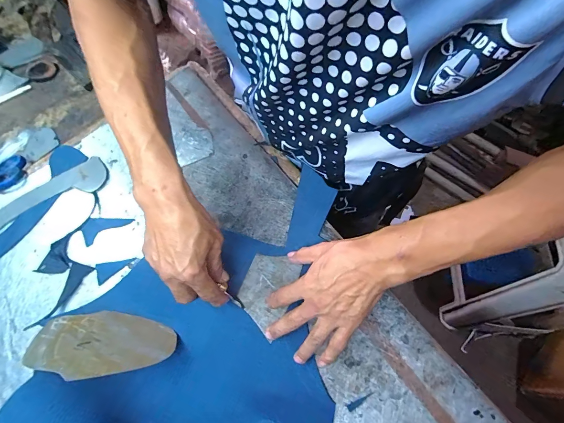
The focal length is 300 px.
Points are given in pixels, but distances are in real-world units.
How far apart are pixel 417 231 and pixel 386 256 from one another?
37mm

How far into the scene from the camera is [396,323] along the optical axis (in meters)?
0.368

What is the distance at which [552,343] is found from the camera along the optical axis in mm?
1068

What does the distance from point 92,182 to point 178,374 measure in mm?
311

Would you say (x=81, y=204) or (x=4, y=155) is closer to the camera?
(x=81, y=204)

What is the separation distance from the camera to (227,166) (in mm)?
456

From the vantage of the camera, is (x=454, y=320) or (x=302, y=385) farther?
(x=454, y=320)

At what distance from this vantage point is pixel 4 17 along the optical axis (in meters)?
0.689

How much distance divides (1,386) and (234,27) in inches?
19.85

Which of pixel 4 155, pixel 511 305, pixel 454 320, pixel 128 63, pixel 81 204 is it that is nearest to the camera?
pixel 128 63

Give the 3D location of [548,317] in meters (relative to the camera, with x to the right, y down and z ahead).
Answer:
(0.933, 0.370, 1.040)

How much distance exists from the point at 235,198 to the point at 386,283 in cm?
24.4

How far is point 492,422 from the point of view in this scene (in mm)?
327

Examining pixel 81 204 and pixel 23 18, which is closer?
pixel 81 204

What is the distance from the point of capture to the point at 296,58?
0.766 ft

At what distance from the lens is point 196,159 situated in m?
0.462

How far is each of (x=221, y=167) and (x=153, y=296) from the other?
20.8cm

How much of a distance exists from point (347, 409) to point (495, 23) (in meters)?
0.381

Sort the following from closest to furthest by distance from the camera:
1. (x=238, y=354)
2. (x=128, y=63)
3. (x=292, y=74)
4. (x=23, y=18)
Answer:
(x=292, y=74) < (x=128, y=63) < (x=238, y=354) < (x=23, y=18)

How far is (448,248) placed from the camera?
0.882 feet

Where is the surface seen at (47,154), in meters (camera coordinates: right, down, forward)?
(-0.406, -0.098, 0.514)

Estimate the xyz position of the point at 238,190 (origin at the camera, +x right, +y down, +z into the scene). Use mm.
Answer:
(-66, -32, 444)

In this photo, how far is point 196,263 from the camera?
1.004 feet
